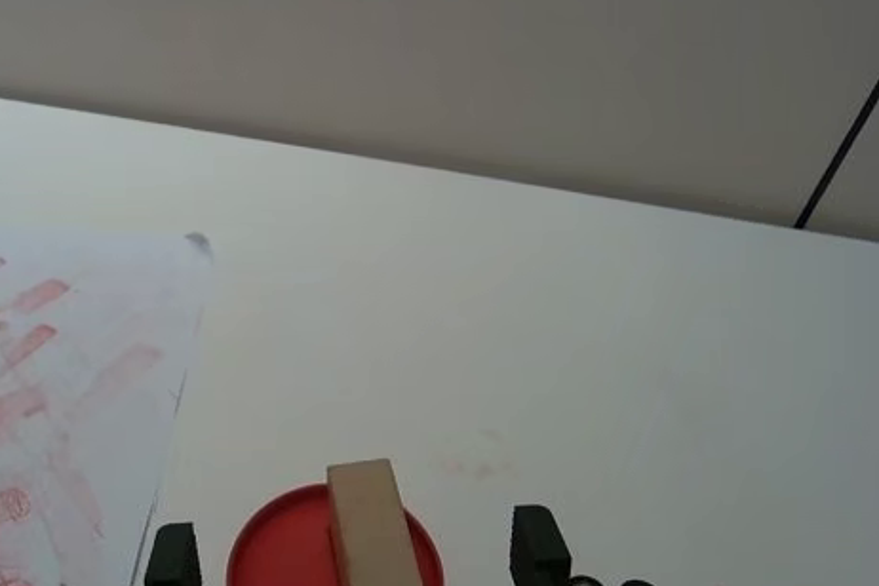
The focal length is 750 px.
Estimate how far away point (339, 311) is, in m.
0.315
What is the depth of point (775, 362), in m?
0.304
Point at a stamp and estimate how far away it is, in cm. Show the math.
Position in the image: (373, 558)
Edge pixels: (341, 567), (416, 555)
Apparent span = √((416 - 341)² + (567 - 555)²) = 76 px
Physical span ≈ 2.0 cm
Depth = focal length · physical span / apparent span = 750 · 2.0 / 76 = 19.7 cm
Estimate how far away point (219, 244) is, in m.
0.339
